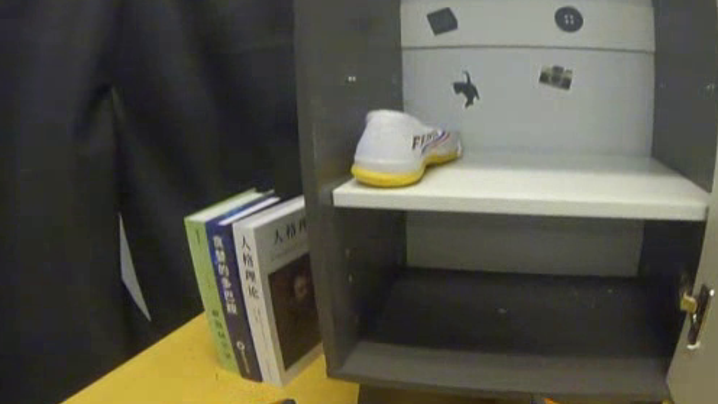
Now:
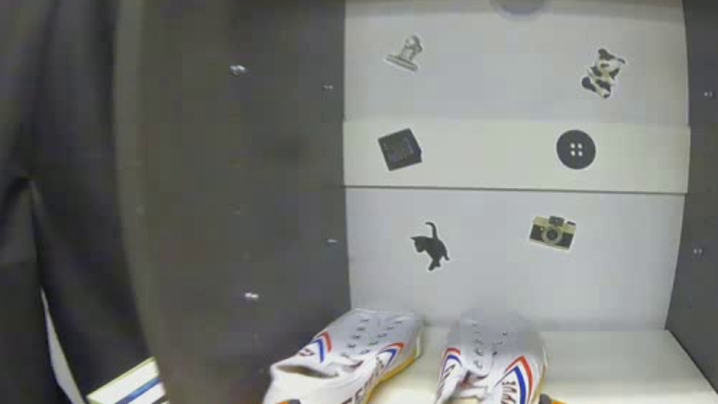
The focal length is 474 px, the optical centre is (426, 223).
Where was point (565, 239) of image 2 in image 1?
[565, 83]
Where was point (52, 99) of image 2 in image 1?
[136, 15]
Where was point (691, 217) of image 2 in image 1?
[656, 67]
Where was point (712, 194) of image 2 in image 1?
[665, 44]
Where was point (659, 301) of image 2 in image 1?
[643, 128]
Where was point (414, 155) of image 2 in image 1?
[452, 25]
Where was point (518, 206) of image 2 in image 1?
[530, 59]
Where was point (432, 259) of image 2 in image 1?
[467, 99]
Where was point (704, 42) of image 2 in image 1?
out of view
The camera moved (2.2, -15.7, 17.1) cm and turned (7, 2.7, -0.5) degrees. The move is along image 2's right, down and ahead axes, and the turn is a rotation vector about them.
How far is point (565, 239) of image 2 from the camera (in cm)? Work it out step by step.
Same point in image 1: (565, 83)
Lens distortion: too large to triangulate
Depth by eye ≈ 44.7 cm
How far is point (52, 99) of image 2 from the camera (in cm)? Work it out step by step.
Same point in image 1: (136, 15)
Lens distortion: too large to triangulate
Depth by eye ≈ 61.3 cm
